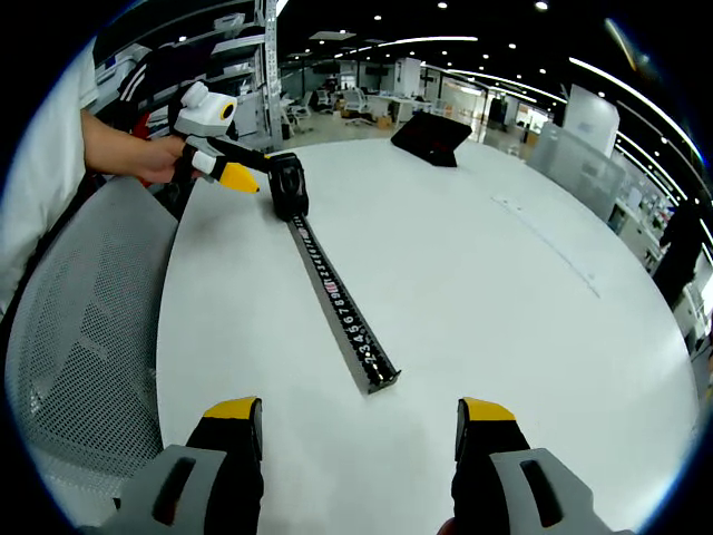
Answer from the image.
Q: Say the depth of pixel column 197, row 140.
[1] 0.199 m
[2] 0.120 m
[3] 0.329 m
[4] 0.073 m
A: [1]
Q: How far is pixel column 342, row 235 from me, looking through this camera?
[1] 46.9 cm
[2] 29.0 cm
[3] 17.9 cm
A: [2]
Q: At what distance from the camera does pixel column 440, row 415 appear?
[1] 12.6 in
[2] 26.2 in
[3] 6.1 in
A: [3]
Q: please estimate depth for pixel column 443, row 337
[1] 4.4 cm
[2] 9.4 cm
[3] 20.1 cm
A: [3]
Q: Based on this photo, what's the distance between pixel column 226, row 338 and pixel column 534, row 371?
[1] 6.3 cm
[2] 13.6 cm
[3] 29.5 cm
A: [3]
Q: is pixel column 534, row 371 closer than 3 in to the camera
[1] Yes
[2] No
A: [2]
